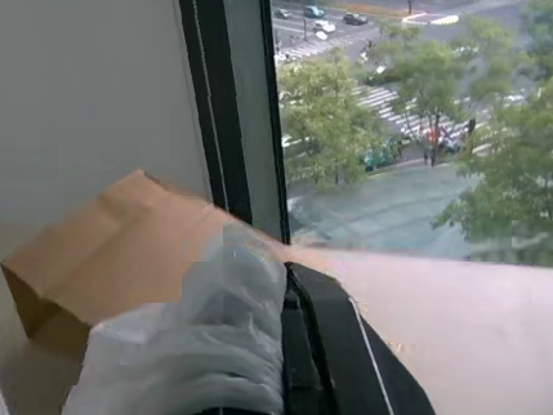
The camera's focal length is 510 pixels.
Q1. How far away does the brown paper bag at (107, 262) sit from the point where this was shot? No need to be exact.
A1. I'd say 16 inches.

Q2. Could you estimate how far the surface at (227, 117) is from the camera? No need to be exact.
A2. The camera is 29 inches from the surface at (227, 117).

Q3. How much is the distance from the brown paper bag at (107, 262) to the surface at (511, 335)? No need to be exact.
A3. Straight line: 12 inches.

Q4. How far does the camera sit from the surface at (281, 353)? No need to be exact.
A4. Close to 3 inches.

Q5. Looking at this photo, what's the depth of the surface at (340, 342)? No need to be exact.
A5. It's roughly 3 inches from the lens.

Q6. Does the surface at (215, 170) lie farther from the camera than the surface at (133, 190)?
A6. Yes

